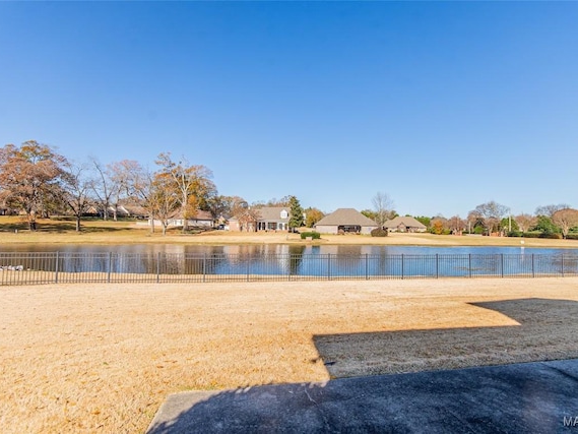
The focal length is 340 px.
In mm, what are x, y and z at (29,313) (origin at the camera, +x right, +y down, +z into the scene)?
(-6451, 2417, 8695)

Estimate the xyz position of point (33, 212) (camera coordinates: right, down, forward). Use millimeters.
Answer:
(-40921, -604, 55799)

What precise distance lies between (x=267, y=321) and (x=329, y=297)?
12.1 feet

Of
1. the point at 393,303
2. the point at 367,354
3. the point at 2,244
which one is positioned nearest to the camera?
the point at 367,354

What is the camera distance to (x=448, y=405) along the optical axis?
153 inches

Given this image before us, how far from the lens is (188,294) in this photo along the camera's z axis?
11.7 metres

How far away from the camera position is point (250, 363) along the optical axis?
5.42m

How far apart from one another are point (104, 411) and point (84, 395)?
1.83 ft

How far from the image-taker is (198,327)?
24.6 feet

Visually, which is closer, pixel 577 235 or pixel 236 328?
pixel 236 328

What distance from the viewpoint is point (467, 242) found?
52.5 metres

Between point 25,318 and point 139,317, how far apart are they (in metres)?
2.56

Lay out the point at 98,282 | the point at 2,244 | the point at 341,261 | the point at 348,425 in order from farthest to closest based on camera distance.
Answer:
the point at 2,244 > the point at 341,261 > the point at 98,282 > the point at 348,425

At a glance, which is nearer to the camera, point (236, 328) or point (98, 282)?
point (236, 328)

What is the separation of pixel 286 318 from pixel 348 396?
4200mm

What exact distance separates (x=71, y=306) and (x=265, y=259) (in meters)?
17.8

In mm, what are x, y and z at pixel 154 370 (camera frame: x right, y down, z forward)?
(-2018, 2322, 5176)

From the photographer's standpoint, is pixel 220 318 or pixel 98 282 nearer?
pixel 220 318

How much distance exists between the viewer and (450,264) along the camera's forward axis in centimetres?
2483

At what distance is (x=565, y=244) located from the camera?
5124cm

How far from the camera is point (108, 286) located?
1356 centimetres

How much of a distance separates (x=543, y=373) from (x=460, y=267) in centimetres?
2118

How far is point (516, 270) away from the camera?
23.2 m
